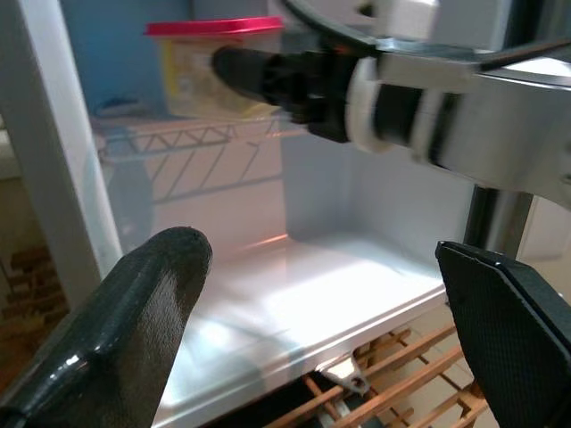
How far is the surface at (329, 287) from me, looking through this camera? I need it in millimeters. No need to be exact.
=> 427
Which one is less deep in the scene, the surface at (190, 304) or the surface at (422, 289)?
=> surface at (190, 304)
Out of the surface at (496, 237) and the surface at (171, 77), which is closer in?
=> surface at (171, 77)
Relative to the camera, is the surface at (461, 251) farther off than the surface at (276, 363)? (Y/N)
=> N.
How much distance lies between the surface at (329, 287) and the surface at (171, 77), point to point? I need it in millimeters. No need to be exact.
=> 279
